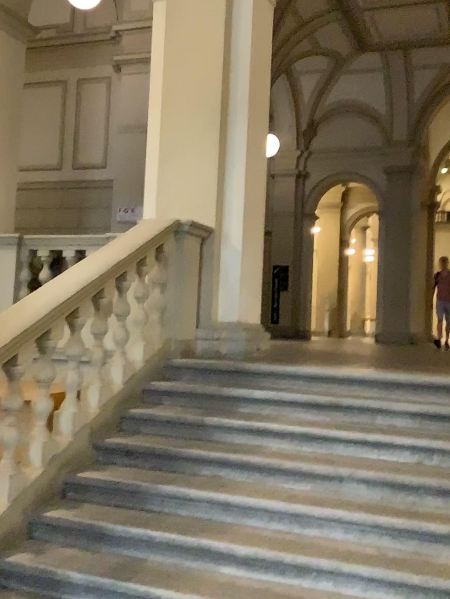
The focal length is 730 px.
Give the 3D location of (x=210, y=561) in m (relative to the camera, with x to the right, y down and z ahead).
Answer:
(-0.07, 1.22, 3.44)

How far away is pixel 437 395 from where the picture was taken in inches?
179

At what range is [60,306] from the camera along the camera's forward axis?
13.3 ft

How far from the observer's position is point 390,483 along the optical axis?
12.6ft

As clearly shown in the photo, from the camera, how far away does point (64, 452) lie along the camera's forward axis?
418 cm

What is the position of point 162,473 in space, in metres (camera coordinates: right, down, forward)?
(-0.35, 0.96, 4.07)

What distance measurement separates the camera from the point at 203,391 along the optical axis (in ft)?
16.1

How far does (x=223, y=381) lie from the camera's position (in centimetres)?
503

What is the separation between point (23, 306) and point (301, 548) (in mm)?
1866

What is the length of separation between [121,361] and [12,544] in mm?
1453

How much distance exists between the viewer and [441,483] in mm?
3775

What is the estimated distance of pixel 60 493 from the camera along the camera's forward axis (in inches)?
157

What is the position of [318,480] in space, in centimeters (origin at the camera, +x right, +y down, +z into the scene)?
(50, 96, 392)

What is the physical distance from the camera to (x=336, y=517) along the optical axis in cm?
361
